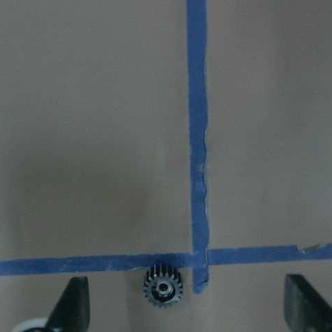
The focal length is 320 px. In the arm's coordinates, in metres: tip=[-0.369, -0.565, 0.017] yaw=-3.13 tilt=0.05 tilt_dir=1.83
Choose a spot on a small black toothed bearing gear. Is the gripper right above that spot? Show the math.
Small black toothed bearing gear: pixel (163, 287)
Where the gripper would land: (180, 260)
Offset right in the picture ≈ -0.010 m
Offset up in the picture ≈ -0.013 m
Picture right, in the arm's axes = (cos(yaw), sin(yaw)) = (cos(-3.13), sin(-3.13)) = (-1.000, -0.012)
Picture up, in the arm's axes = (-sin(yaw), cos(yaw)) = (0.012, -1.000)
Move = offset right × picture right + offset up × picture up = -0.010 × (-1.000, -0.012) + (-0.013) × (0.012, -1.000) = (0.010, 0.013) m
New position = tip + move = (-0.369, -0.565) + (0.010, 0.013) = (-0.359, -0.552) m
Distance to move = √(0.010² + 0.013²) = 0.016 m
Lined up (within 0.02 m)? 0.016 < 0.02, so yes
